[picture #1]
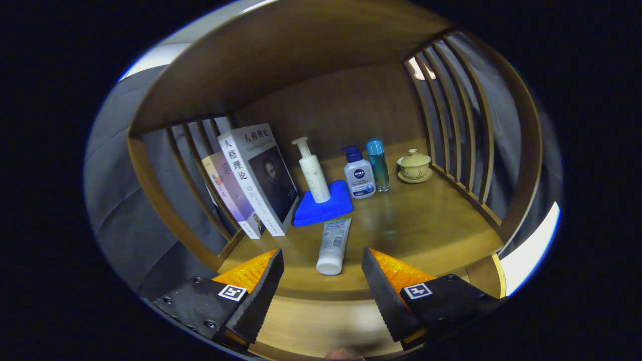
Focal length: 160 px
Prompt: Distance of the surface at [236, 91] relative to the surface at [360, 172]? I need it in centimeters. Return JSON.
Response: {"answer_cm": 35}

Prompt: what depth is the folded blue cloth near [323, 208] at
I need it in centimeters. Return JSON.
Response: {"answer_cm": 35}

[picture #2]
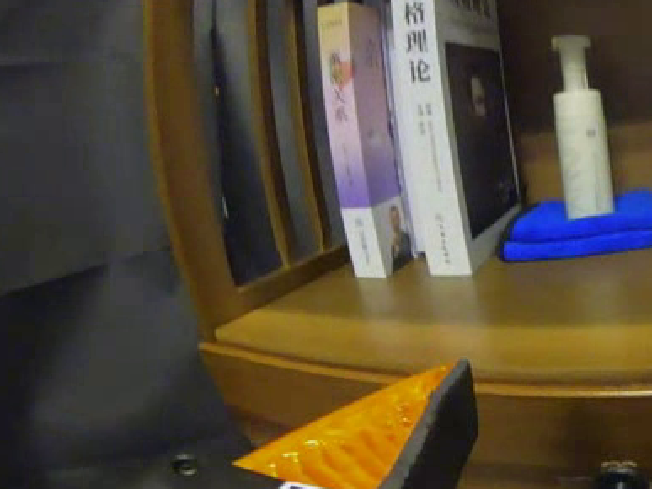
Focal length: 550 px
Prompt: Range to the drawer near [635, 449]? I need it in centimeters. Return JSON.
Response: {"answer_cm": 21}

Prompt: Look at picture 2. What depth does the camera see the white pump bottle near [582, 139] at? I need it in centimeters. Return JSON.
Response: {"answer_cm": 41}

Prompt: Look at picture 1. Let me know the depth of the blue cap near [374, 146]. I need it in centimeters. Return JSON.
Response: {"answer_cm": 33}

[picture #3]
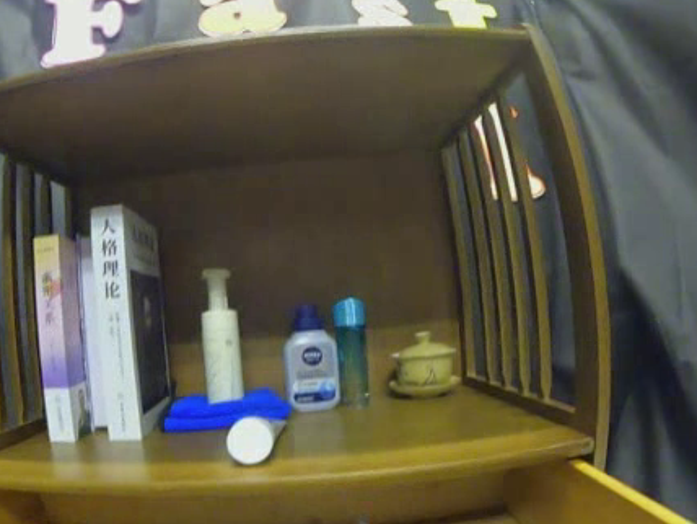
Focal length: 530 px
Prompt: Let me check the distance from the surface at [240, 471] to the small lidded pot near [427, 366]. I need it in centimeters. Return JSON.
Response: {"answer_cm": 31}

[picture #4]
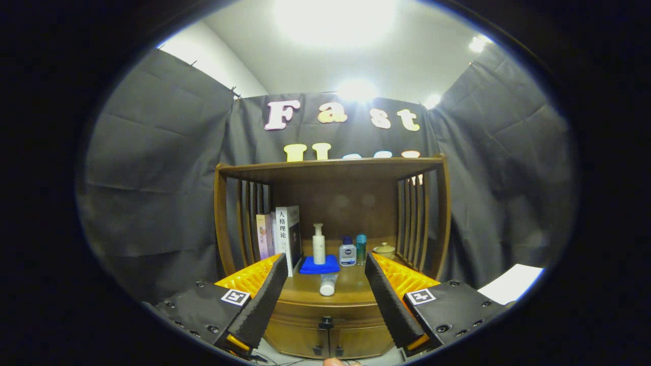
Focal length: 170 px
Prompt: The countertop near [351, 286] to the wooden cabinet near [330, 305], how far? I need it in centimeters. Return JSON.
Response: {"answer_cm": 11}

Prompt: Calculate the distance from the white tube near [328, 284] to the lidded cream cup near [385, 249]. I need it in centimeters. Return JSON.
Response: {"answer_cm": 28}

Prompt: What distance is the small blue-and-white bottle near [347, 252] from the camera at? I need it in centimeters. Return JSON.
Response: {"answer_cm": 56}

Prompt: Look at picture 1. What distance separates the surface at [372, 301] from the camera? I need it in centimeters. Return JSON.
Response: {"answer_cm": 15}

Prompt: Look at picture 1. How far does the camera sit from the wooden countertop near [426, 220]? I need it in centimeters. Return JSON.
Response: {"answer_cm": 24}

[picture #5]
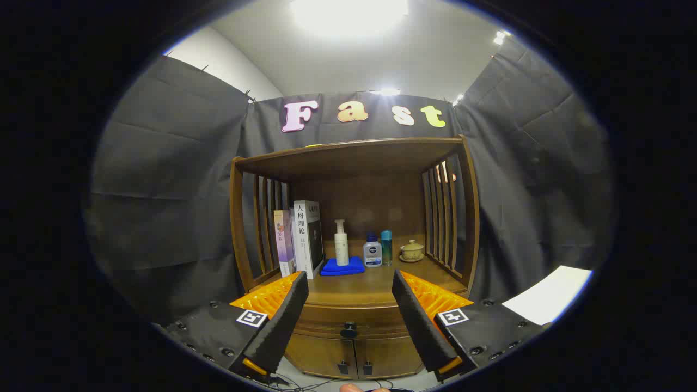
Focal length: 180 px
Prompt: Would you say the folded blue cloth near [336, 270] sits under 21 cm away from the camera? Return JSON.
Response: {"answer": false}

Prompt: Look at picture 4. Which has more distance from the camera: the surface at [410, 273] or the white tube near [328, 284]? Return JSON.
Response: {"answer": "white tube near [328, 284]"}

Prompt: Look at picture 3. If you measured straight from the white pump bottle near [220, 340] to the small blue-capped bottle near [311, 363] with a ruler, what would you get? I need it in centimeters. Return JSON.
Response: {"answer_cm": 11}

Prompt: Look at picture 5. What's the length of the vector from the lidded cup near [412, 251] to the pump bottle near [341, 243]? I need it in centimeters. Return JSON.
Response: {"answer_cm": 24}

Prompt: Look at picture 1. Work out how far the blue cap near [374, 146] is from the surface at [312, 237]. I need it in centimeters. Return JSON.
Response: {"answer_cm": 25}

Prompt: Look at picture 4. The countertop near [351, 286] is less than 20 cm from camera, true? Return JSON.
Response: {"answer": false}

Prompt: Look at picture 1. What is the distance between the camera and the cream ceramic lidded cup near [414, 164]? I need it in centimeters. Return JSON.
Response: {"answer_cm": 33}

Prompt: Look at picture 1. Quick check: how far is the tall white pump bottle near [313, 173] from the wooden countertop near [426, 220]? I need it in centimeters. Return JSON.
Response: {"answer_cm": 26}

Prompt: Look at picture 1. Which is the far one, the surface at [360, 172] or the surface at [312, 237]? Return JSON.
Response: {"answer": "surface at [360, 172]"}

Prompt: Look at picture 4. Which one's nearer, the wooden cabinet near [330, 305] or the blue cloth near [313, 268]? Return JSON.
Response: {"answer": "wooden cabinet"}

